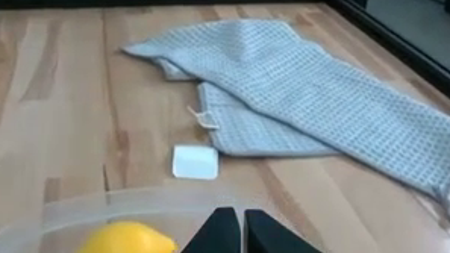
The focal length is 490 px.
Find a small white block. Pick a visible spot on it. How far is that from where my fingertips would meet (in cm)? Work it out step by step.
Where the fingertips would meet: pixel (251, 228), depth ≈ 10.9 cm
Small white block: pixel (196, 156), depth ≈ 40.7 cm
Ahead = object depth - fingertip depth = 40.7 - 10.9 = 29.8 cm
Right of the fingertips ≈ -1.7 cm
Down from the fingertips ≈ -0.9 cm
Distance = sqrt(ahead^2 + right^2 + down^2) = sqrt(29.8^2 + (-1.7)^2 + (-0.9)^2) = 29.9 cm
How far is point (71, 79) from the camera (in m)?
0.52
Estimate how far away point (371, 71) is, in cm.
57.0
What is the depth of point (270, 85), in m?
0.51
